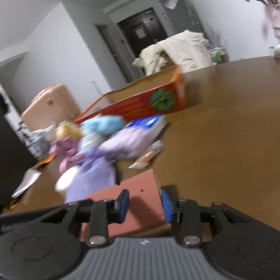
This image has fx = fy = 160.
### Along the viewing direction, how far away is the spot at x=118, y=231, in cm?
Around 12.8 cm.

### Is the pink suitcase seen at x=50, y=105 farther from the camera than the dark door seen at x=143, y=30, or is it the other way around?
The dark door, by depth.

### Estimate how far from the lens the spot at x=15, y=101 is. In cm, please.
339.1 cm.

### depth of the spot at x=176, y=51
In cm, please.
Maybe 102.5 cm.

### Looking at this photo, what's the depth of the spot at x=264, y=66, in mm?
Depth: 378 mm.

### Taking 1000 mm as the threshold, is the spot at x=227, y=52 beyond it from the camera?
yes

